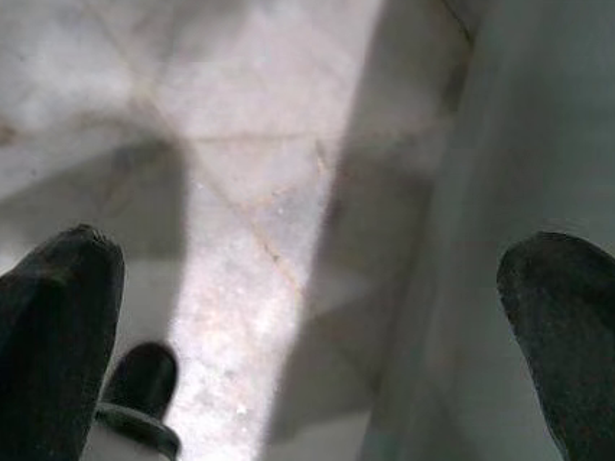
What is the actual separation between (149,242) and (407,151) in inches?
12.21

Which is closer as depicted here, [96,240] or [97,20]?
[96,240]

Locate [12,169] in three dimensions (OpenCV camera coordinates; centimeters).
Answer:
(-30.8, -6.3, 59.9)

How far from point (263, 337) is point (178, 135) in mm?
241

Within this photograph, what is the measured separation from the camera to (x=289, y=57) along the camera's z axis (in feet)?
2.167

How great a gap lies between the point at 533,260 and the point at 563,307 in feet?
0.039

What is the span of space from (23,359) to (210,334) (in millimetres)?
596

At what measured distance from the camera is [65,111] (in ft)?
2.000

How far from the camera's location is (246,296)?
0.654 meters

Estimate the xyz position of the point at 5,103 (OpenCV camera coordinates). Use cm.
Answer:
(-31.6, -13.3, 59.7)

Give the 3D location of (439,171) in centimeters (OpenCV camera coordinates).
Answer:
(15.1, -6.8, 68.9)

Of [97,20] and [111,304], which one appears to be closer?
[111,304]

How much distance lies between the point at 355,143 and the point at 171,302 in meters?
0.272

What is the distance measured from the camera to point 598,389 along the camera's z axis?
0.080m

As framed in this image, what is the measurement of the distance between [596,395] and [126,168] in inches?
23.49

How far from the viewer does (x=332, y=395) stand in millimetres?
675

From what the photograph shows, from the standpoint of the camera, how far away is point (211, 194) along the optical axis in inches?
25.37

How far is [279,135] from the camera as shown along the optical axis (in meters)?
0.660

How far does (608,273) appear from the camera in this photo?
8.5 cm

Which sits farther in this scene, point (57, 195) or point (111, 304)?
point (57, 195)

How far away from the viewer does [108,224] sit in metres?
0.620
